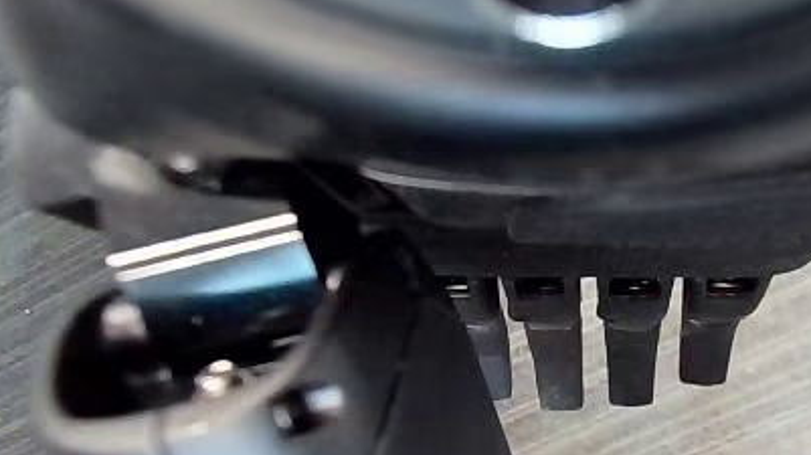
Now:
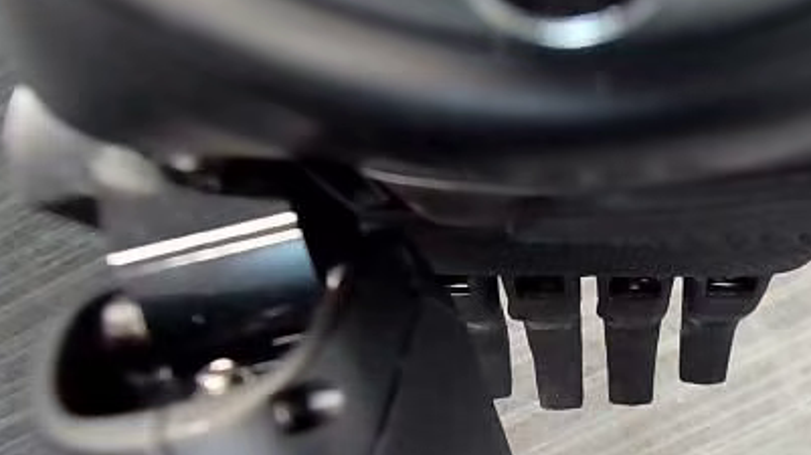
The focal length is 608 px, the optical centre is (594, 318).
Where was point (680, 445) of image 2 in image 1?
[749, 415]
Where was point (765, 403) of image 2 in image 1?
out of view
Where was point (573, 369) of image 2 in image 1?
on the gripper
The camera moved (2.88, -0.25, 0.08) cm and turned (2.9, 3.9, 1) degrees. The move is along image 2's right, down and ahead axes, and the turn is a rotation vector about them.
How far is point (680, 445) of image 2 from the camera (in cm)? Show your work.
In image 1: (749, 415)
Lens distortion: small
Without the rotation = (749, 415) rotated by (-2.9, -3.9, -1) degrees = (709, 443)
Parallax in x = 709 - 680 = 29 px
Pixels from centre = 709 - 594 = 115 px
Depth = (focal length · move right - pixels from centre · move ahead) / parallax = (608 · 2.88 - 115 · 0.08) / 29 = (1751.04 - 9.2) / 29 = 1741.84 / 29 = 60.1 cm
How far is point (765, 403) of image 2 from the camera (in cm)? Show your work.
In image 1: out of view, so can't triangulate
Depth by eye ≈ 59.3 cm
